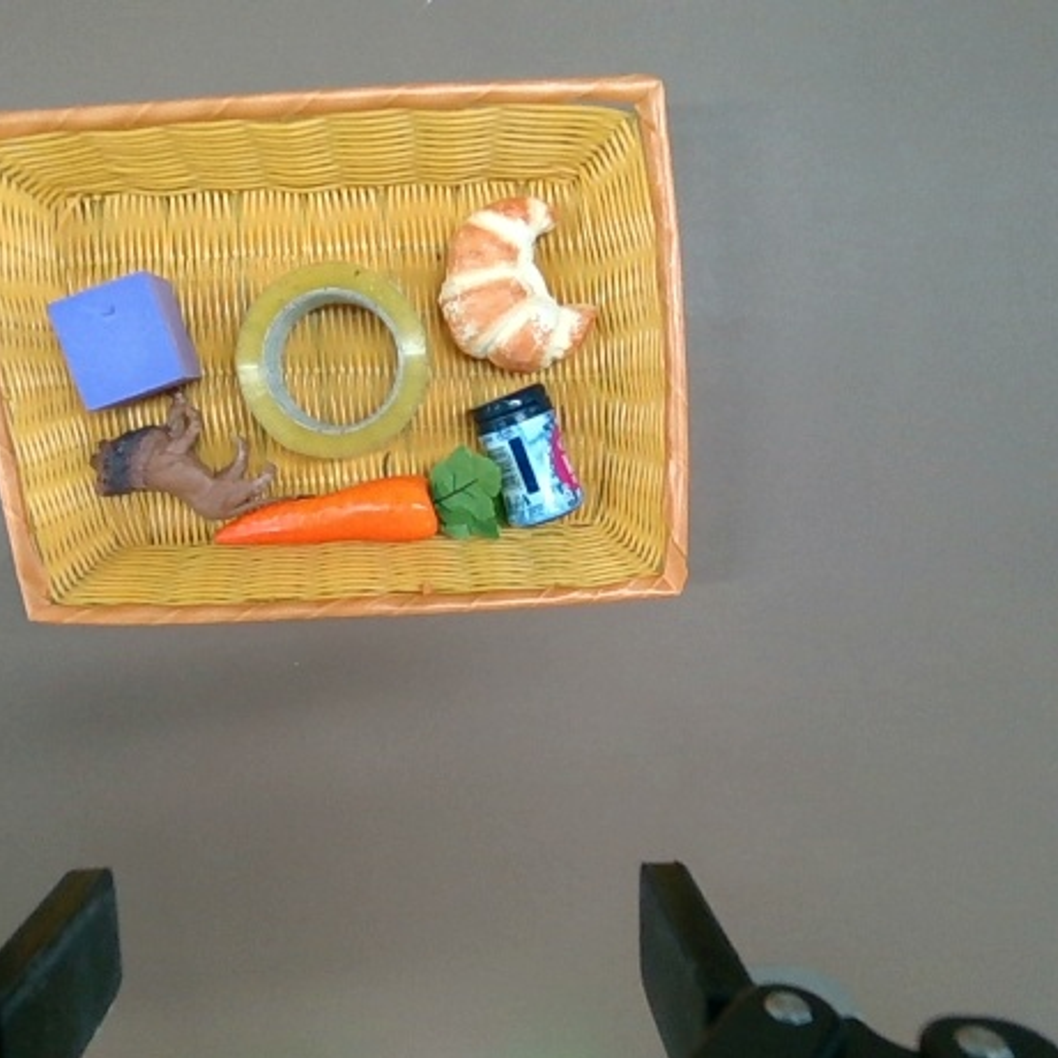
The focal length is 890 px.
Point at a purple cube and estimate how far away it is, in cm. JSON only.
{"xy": [120, 332], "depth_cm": 49.4}
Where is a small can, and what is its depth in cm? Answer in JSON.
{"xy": [518, 431], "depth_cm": 51.3}
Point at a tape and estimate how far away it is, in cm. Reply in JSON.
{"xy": [320, 286], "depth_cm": 51.7}
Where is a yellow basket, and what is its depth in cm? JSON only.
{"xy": [217, 196], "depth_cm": 53.4}
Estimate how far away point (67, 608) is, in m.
0.520
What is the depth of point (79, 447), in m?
0.553
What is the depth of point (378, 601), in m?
0.525
